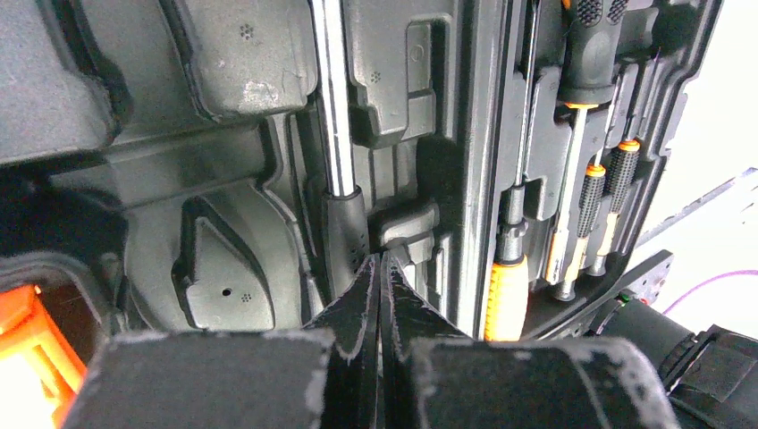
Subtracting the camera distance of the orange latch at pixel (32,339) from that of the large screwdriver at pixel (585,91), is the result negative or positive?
Positive
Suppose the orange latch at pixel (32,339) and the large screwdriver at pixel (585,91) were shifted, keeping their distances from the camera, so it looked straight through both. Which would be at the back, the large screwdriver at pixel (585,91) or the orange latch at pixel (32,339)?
The large screwdriver
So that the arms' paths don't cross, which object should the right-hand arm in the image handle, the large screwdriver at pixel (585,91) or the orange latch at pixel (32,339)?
The large screwdriver
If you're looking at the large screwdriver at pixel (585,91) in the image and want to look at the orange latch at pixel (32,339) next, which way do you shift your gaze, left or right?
Left
